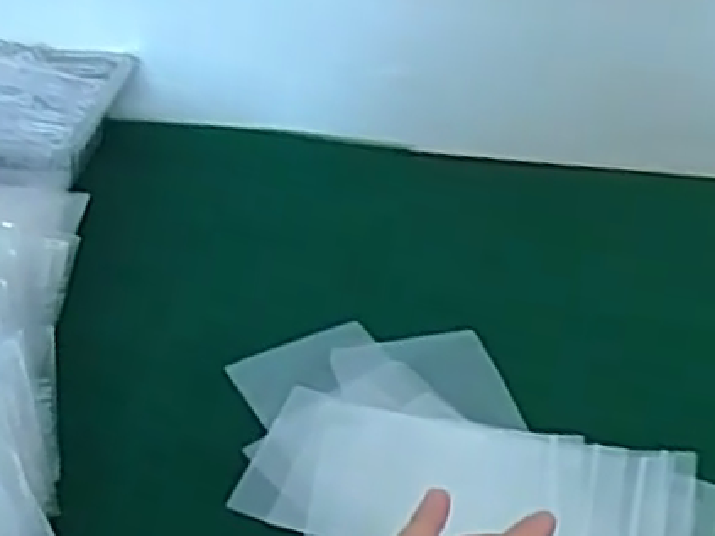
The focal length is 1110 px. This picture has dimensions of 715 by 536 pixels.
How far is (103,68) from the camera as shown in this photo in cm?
71.7

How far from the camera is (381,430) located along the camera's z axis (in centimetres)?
54.6

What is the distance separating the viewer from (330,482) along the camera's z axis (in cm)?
52.1

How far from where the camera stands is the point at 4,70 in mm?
715

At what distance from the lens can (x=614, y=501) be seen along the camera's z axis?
0.506 metres

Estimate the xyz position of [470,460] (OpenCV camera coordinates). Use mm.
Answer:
(51, 90, 526)

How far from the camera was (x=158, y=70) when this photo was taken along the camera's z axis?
2.530 ft

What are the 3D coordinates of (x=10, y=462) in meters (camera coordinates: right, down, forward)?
(-0.152, 0.085, 0.471)

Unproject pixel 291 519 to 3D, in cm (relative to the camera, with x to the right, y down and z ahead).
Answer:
(-3.1, 11.6, 51.0)

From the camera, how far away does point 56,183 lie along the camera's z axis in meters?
0.659

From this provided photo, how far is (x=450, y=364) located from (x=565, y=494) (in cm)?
10.6

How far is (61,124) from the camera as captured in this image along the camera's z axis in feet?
2.226

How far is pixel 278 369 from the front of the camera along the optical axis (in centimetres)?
57.9

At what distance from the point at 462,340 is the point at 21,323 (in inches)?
9.19
